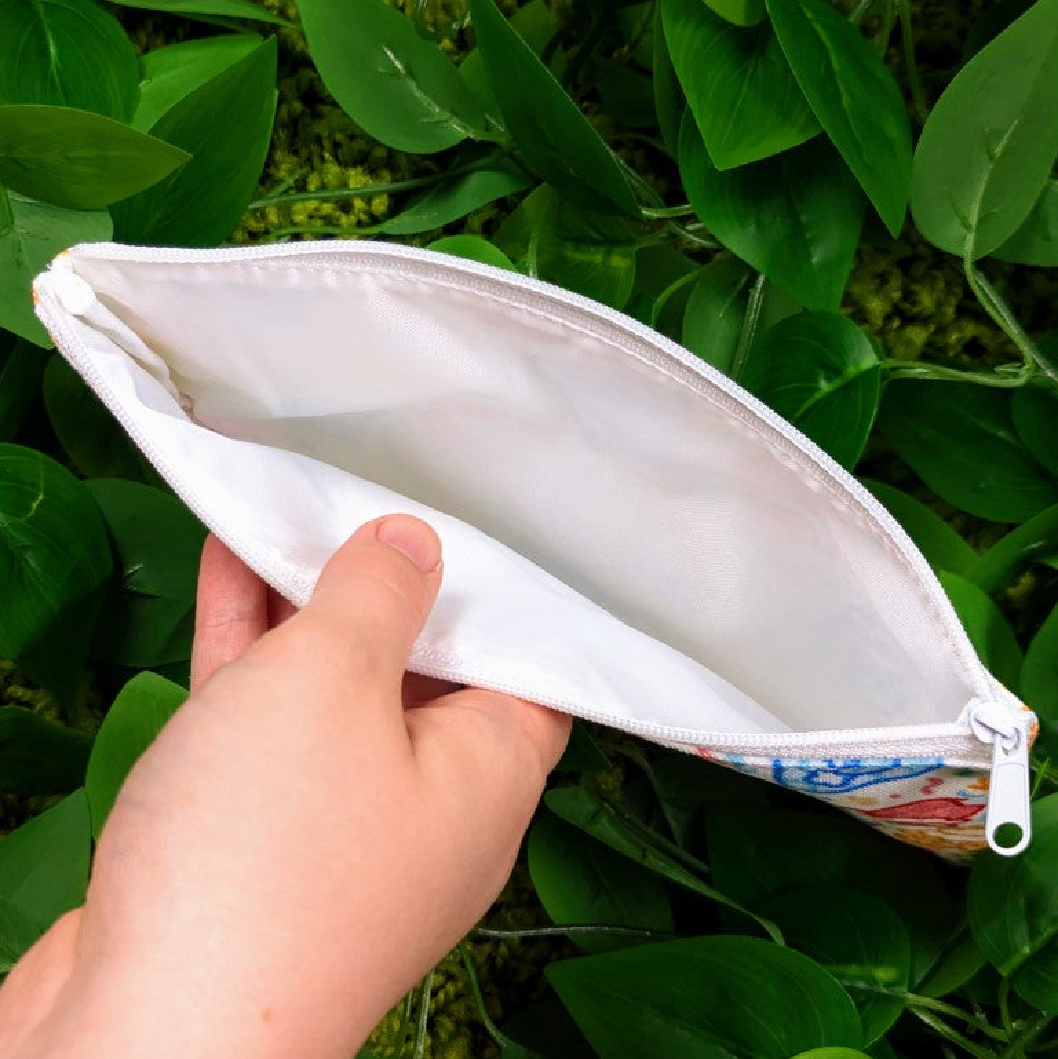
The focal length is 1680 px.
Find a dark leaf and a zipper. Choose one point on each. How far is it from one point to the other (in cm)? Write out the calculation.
Dark leaf: at (215, 159), depth: about 37.3 cm
Zipper: at (715, 387), depth: about 32.0 cm
Gap across the image: about 11.9 cm
Depth gap = 37.3 - 32.0 = 5.3 cm
Distance = sqrt(gap across the image^2 + depth gap^2) = sqrt(11.9^2 + 5.3^2) = 13.0 cm
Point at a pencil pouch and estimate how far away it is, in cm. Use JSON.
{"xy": [558, 511], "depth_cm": 36.3}
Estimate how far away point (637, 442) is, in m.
0.34
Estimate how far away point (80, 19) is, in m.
0.37
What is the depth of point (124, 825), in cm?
26.6
